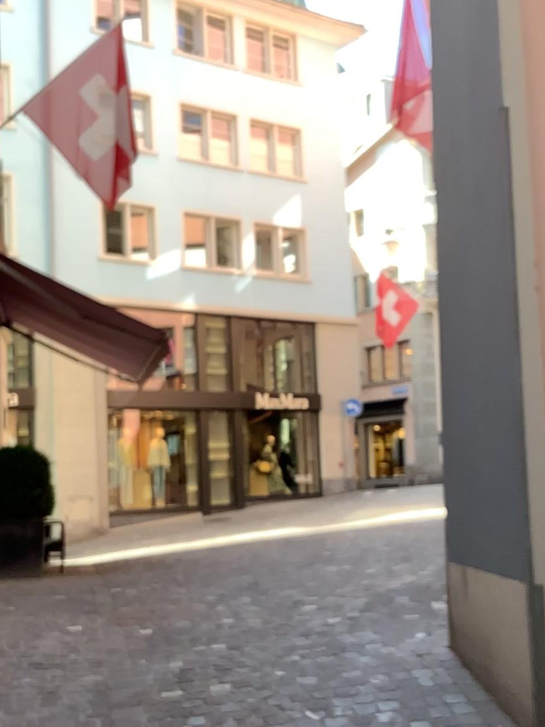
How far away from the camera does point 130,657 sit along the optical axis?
484 centimetres

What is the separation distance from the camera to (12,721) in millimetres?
3981

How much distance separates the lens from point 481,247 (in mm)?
4226

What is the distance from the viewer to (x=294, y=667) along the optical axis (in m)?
4.61

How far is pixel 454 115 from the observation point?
172 inches

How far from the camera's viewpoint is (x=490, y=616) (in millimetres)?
4189

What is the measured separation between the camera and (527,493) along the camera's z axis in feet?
12.4

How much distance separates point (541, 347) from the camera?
377 cm
